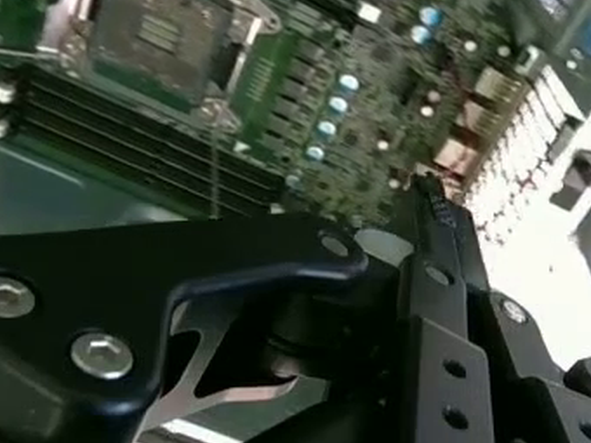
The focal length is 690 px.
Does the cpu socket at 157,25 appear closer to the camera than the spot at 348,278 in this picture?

Nope

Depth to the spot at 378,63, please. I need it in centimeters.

Its depth is about 34.0 cm.

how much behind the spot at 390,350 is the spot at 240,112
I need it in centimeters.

Approximately 26.0 cm.

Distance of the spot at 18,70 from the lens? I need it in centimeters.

36.1 cm or so.

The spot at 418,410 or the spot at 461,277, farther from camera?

The spot at 461,277.

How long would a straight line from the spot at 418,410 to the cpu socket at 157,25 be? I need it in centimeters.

Best guess: 30.1 cm.

